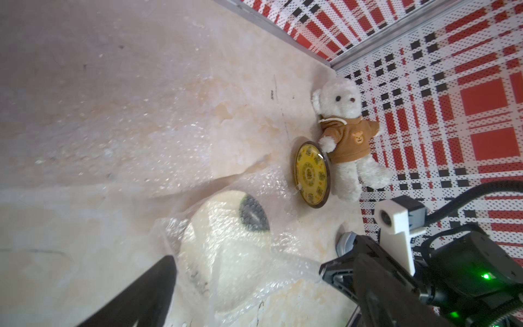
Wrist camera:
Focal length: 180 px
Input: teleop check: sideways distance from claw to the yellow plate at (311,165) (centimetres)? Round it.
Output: right: 12 cm
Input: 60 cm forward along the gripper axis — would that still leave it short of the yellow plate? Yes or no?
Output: no
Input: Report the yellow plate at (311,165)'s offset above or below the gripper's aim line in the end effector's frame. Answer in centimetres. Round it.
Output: down: 13 cm
